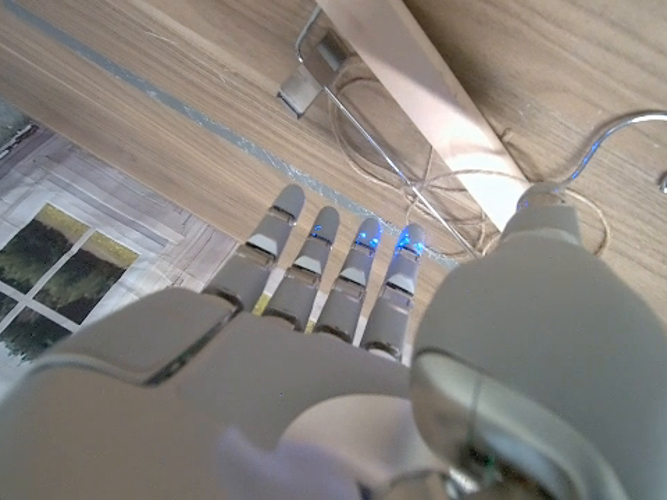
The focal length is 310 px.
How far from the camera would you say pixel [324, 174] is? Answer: 28.6cm.
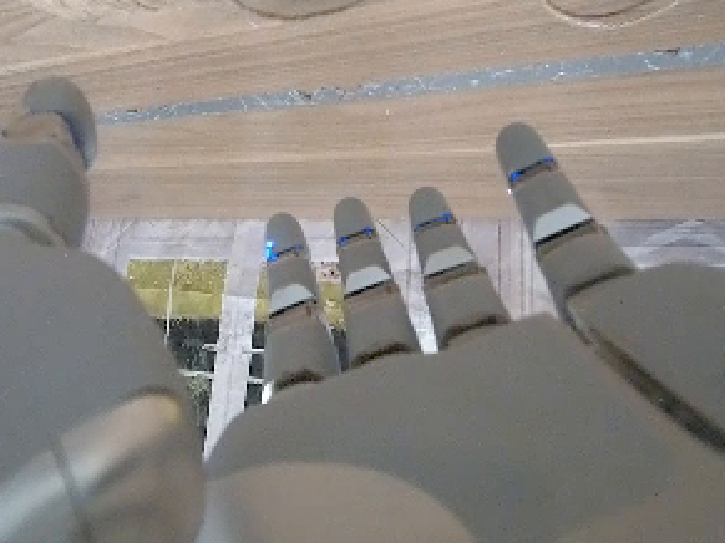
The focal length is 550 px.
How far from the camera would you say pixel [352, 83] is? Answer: 34.2cm.
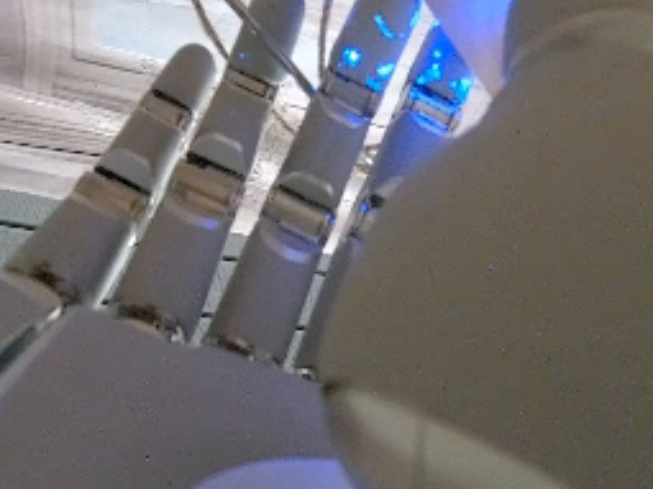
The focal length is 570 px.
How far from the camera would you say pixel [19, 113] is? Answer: 67.8cm.
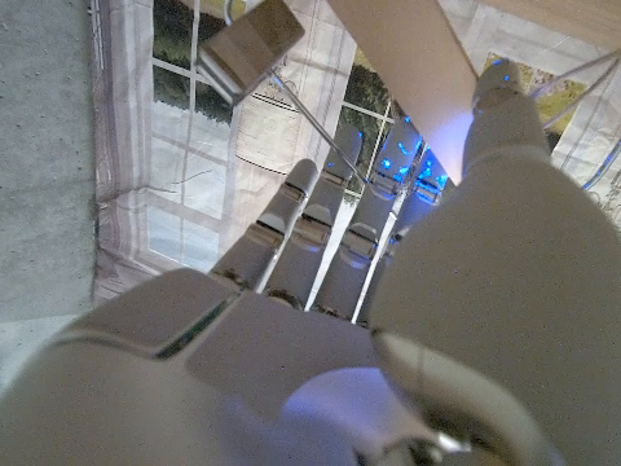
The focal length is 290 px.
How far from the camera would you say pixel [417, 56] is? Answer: 10.7cm.
